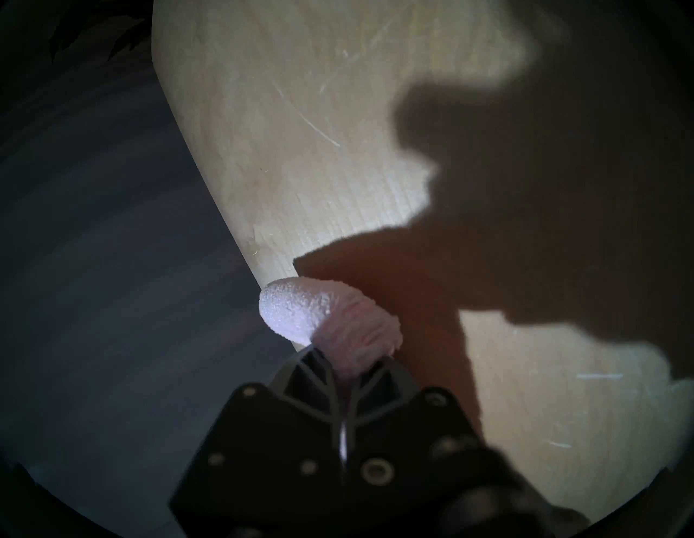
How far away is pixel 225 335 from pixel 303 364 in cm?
88.2

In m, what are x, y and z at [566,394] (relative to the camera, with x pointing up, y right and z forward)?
(-0.050, 0.087, 0.086)

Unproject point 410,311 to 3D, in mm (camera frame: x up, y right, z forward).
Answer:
(-24, 37, 141)

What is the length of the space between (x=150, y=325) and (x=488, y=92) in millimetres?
960

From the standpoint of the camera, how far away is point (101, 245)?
0.67 meters

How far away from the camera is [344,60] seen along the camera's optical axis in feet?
0.31

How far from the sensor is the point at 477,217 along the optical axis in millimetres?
86

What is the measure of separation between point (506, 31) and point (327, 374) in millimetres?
117

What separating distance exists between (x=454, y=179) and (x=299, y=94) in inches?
3.55

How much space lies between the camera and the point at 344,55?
0.09m

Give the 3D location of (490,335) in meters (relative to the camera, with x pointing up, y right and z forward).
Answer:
(-0.029, 0.062, 0.106)

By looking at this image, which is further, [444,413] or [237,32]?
[237,32]

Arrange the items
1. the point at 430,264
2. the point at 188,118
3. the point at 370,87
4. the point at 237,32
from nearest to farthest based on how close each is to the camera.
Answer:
the point at 370,87 < the point at 430,264 < the point at 237,32 < the point at 188,118

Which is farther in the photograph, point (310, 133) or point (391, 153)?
point (310, 133)

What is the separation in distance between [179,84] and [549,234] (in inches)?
14.79

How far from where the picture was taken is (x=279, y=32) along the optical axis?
0.362 ft

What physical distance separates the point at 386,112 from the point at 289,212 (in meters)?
0.12

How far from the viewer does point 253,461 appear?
53 mm

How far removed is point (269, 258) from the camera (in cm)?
29.7

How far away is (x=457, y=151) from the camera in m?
0.08

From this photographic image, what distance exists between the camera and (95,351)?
0.66 meters

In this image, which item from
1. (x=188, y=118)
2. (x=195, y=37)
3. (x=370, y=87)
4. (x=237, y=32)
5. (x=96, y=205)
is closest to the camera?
(x=370, y=87)

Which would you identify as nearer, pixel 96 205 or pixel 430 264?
pixel 430 264
